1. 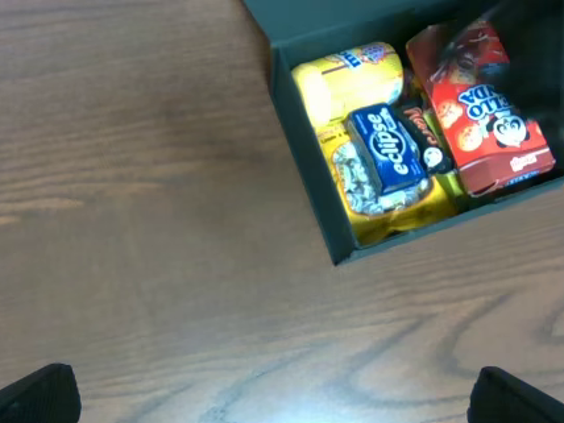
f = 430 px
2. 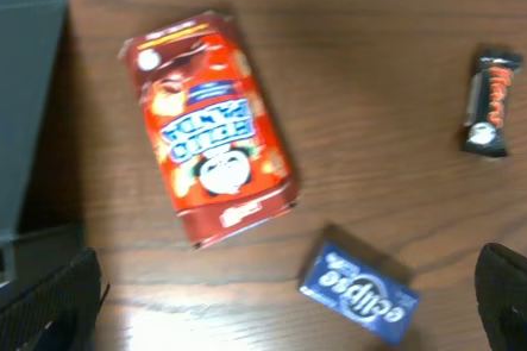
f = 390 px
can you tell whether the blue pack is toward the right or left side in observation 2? right
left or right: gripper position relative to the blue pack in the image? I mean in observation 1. left
